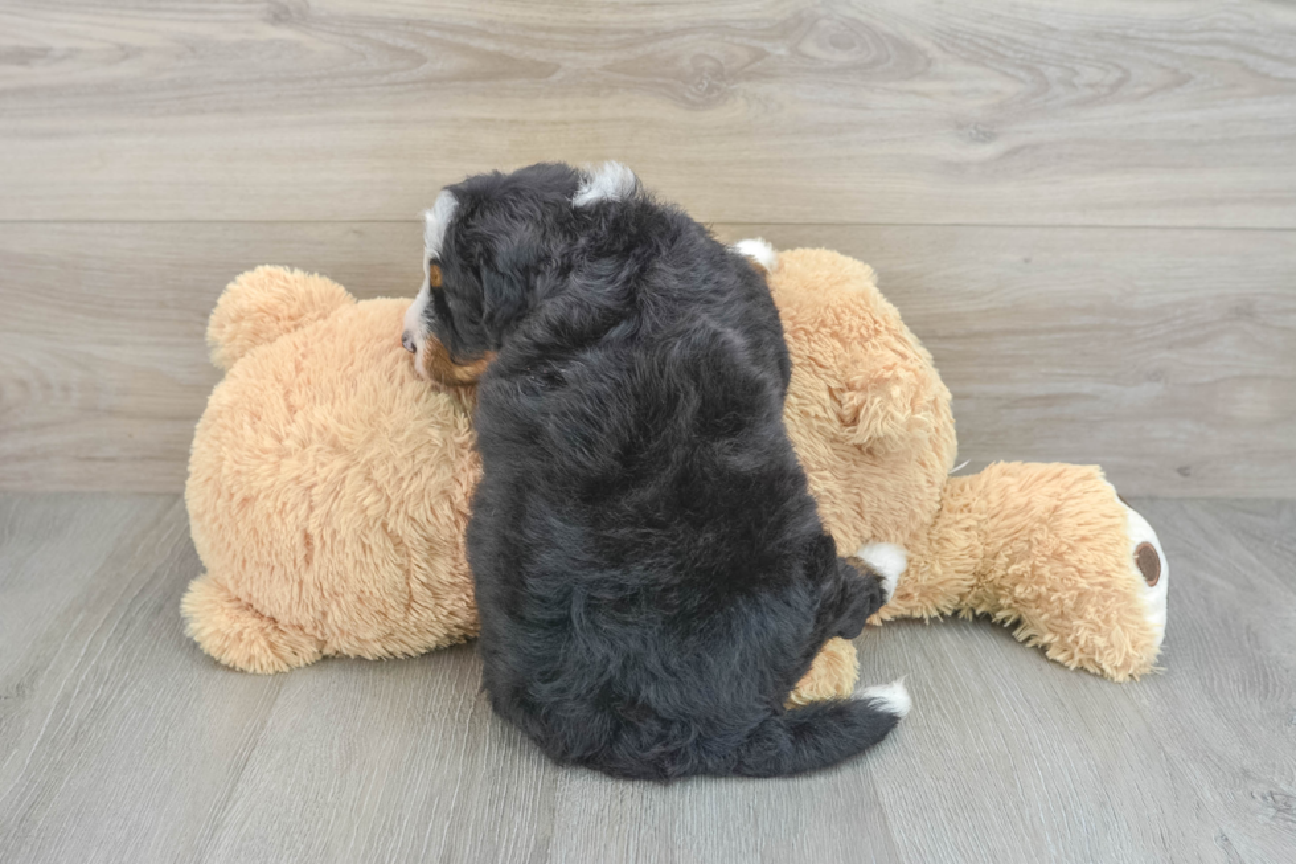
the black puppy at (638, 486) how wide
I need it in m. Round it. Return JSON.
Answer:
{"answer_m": 0.18}
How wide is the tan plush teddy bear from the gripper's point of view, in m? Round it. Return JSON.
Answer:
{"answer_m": 0.30}
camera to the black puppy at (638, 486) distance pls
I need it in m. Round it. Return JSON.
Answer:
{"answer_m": 0.62}
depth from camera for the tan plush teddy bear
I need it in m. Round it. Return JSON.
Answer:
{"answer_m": 0.74}
